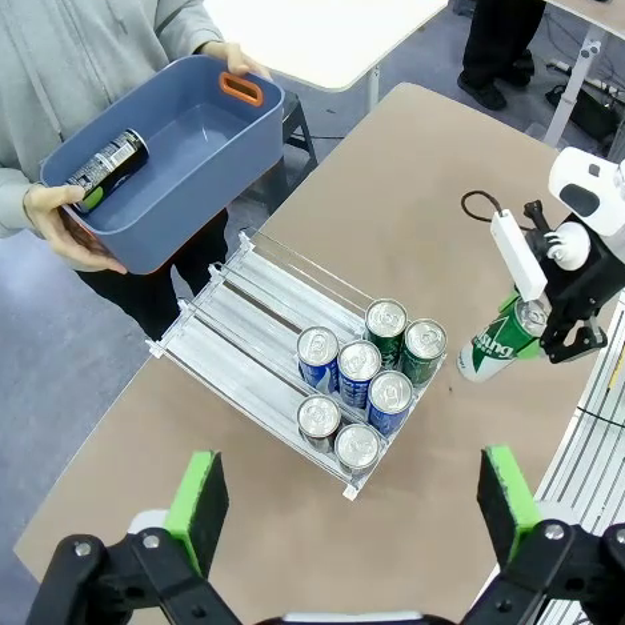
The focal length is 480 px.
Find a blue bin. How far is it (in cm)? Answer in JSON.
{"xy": [208, 124], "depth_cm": 65.6}
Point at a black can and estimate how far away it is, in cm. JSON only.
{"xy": [121, 157], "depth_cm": 55.4}
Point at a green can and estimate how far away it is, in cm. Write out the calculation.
Pixel: (424, 348)
Opposite edges: (403, 344), (438, 360)
Size in pixels = sqrt((438 - 403)**2 + (360 - 344)**2) = 38 px
True size ~ 4.6 cm
Depth = focal length * true size / size in pixels = 480 * 4.6 / 38 = 58.1 cm
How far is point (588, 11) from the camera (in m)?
1.24
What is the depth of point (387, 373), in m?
0.55
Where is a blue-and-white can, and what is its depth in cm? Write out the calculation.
Pixel: (317, 345)
Opposite edges: (299, 360), (336, 360)
Size in pixels = 336 - 299 = 37 px
True size ~ 4.4 cm
Depth = focal length * true size / size in pixels = 480 * 4.4 / 37 = 57.1 cm
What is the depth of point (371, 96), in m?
1.33
